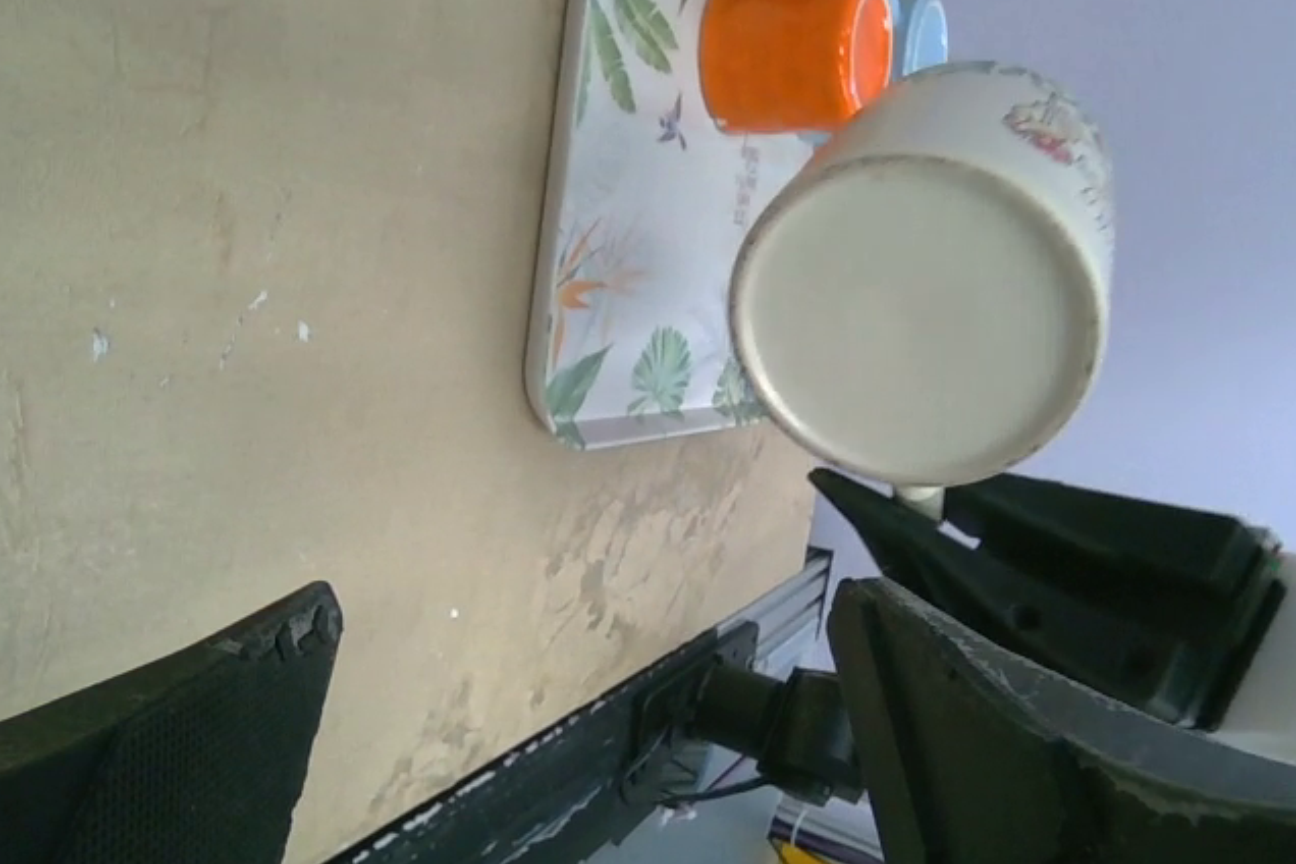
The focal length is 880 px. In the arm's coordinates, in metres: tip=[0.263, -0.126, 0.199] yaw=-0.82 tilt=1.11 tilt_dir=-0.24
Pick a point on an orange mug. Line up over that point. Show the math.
Orange mug: pixel (795, 23)
Going straight down, the gripper lands at: (29, 424)
Gap right in the picture ≈ 0.367 m
Gap up in the picture ≈ 0.140 m
Picture right, in the arm's axes = (cos(yaw), sin(yaw)) = (cos(-0.82), sin(-0.82)) = (0.682, -0.731)
Picture up, in the arm's axes = (-sin(yaw), cos(yaw)) = (0.731, 0.682)
Move = gap right × picture right + gap up × picture up = 0.367 × (0.682, -0.731) + 0.140 × (0.731, 0.682) = (0.353, -0.173) m
Goal = tip + move = (0.263, -0.126) + (0.353, -0.173) = (0.616, -0.299) m
Length of the move = √(0.353² + (-0.173)²) = 0.393 m
Lined up to begin with (within 0.02 m)? 0.393 ≥ 0.02, so no
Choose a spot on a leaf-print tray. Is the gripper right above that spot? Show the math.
Leaf-print tray: pixel (663, 186)
Going straight down, the gripper lands at: (29, 424)
Gap right in the picture ≈ 0.332 m
Gap up in the picture ≈ 0.055 m
Picture right, in the arm's axes = (cos(yaw), sin(yaw)) = (cos(-0.82), sin(-0.82)) = (0.682, -0.731)
Picture up, in the arm's axes = (-sin(yaw), cos(yaw)) = (0.731, 0.682)
Move = gap right × picture right + gap up × picture up = 0.332 × (0.682, -0.731) + 0.055 × (0.731, 0.682) = (0.267, -0.205) m
Goal = tip + move = (0.263, -0.126) + (0.267, -0.205) = (0.530, -0.331) m
Length of the move = √(0.267² + (-0.205)²) = 0.337 m
Lined up (within 0.02 m)? 0.337 ≥ 0.02, so no
